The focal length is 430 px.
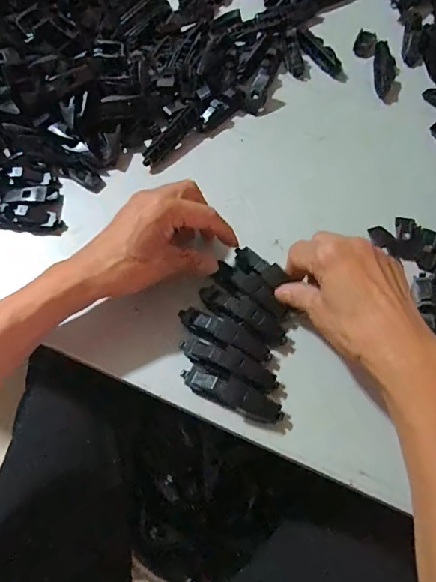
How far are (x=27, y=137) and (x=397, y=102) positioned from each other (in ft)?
1.292

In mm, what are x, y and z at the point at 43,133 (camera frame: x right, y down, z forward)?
(-171, -154, 423)

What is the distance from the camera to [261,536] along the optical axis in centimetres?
46.3

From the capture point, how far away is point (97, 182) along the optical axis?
428 millimetres

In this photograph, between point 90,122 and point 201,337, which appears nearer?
point 201,337

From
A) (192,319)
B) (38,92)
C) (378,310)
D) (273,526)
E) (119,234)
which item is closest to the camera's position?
(378,310)

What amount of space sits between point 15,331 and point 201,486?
12.07 inches

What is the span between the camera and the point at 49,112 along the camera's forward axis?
42.5 centimetres

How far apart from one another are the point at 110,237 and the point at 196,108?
20.8 centimetres

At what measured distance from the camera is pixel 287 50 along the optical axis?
19.48 inches

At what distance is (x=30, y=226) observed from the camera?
39.8 cm

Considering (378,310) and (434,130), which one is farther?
(434,130)

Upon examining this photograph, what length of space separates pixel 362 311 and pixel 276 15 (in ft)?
1.380

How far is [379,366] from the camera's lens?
0.262 meters

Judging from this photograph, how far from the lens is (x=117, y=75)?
0.444 meters

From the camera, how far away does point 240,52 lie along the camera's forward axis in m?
0.483

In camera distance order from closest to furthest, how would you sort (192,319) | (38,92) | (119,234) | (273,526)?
(119,234) < (192,319) < (38,92) < (273,526)

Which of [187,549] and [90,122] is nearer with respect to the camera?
[90,122]

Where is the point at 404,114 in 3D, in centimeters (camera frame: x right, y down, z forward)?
(20.3, -19.2, 47.0)

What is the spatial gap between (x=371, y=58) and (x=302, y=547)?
0.543 meters

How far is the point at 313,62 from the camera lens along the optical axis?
49.6cm

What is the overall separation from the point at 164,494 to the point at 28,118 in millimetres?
429

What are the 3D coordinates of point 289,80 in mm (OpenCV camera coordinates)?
(82, -239, 492)
